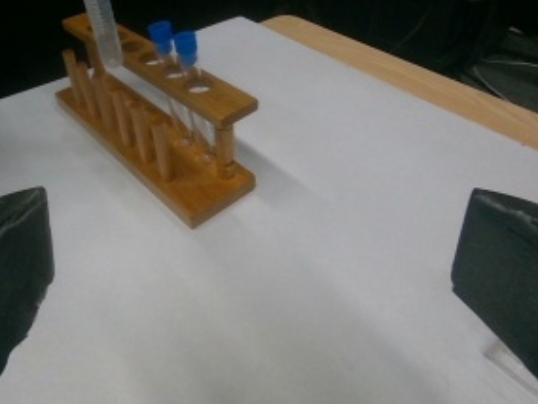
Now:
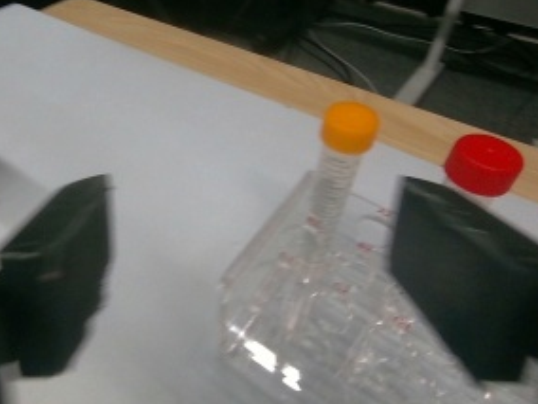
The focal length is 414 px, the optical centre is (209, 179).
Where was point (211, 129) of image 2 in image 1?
[443, 154]
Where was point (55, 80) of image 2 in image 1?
[288, 88]
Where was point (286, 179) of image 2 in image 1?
hidden
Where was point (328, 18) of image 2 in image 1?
[497, 54]
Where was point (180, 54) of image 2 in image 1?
[394, 78]
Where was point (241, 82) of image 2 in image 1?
[460, 113]
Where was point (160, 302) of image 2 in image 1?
[417, 297]
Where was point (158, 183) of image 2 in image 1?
[399, 193]
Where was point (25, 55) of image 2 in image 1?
[257, 63]
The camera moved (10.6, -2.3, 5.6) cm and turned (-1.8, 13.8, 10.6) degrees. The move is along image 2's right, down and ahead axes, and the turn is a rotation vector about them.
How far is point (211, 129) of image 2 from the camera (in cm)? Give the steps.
Same point in image 1: (443, 154)
Lens distortion: small
Corrected for the turn = (443, 154) rotated by (1.8, -13.8, -10.6) degrees = (318, 114)
Shift in x = 318 - 211 = 107 px
Pixels from centre = 318 - 209 = 109 px
Depth = (focal length * move right - pixels from centre * move ahead) / shift = (414 * 10.6 - 109 * 5.6) / 107 = (4388.4 - 610.4) / 107 = 3778 / 107 = 35.3 cm
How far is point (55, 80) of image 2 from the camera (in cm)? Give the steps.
Same point in image 1: (288, 88)
Lens distortion: small
Corrected for the turn = (288, 88) rotated by (1.8, -13.8, -10.6) degrees = (169, 72)
Shift in x = 169 - 55 = 114 px
Pixels from centre = 169 - 209 = -40 px
Depth = (focal length * move right - pixels from centre * move ahead) / shift = (414 * 10.6 - (-40) * 5.6) / 114 = (4388.4 - (-224)) / 114 = 4612.4 / 114 = 40.5 cm
